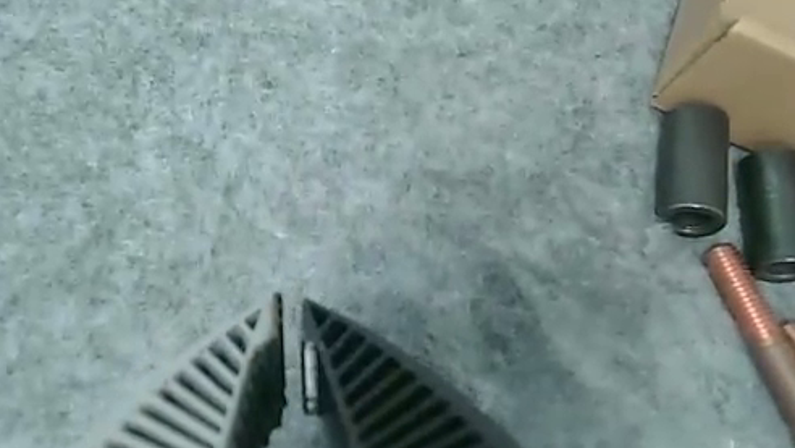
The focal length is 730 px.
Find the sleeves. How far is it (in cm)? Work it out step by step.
Location: (781, 215)
Endpoints: (766, 147), (787, 282)
Size in the image = √((787 - 766)² + (282 - 147)²) = 137 px
Physical size ≈ 3.8 cm
Distance from the camera = focal length · physical size / size in the image = 730 · 3.8 / 137 = 20.2 cm
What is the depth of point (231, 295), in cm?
18.0
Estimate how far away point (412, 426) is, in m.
0.099
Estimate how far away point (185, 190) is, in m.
0.190
